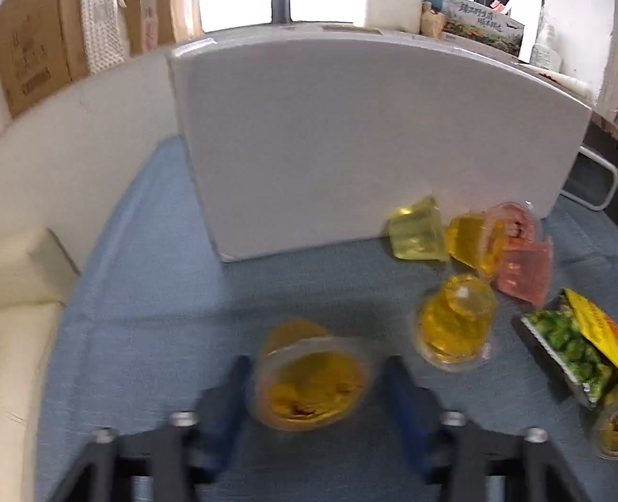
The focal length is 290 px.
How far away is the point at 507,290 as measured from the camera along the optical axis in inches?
5.66

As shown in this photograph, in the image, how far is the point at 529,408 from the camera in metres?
0.099

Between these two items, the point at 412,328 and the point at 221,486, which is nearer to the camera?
the point at 221,486

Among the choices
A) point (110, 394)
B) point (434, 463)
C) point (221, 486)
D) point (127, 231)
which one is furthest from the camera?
point (127, 231)

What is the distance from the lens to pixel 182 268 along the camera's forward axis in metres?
0.170

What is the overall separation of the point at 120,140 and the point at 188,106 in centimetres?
41.6

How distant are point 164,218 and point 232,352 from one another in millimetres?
133

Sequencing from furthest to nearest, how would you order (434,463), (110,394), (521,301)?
(521,301)
(110,394)
(434,463)

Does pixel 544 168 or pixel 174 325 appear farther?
pixel 544 168

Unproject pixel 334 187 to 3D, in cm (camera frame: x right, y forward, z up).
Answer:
(1.3, 15.2, 3.3)

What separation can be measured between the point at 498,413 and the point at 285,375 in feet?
0.337

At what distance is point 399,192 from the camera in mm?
161

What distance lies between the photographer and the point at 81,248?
0.529 m

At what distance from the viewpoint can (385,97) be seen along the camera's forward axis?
4.71 inches

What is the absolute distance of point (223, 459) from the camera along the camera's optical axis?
0.064 metres

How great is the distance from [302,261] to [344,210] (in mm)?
39

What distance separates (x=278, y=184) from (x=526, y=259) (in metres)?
0.145

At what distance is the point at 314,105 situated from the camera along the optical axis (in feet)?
0.387

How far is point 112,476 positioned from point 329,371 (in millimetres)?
83

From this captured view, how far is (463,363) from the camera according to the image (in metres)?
0.121

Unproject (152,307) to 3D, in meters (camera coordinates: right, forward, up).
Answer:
(-0.091, 0.150, -0.030)

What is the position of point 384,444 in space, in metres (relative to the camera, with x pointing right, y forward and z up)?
(0.031, 0.098, -0.079)

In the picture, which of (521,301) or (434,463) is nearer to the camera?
(434,463)
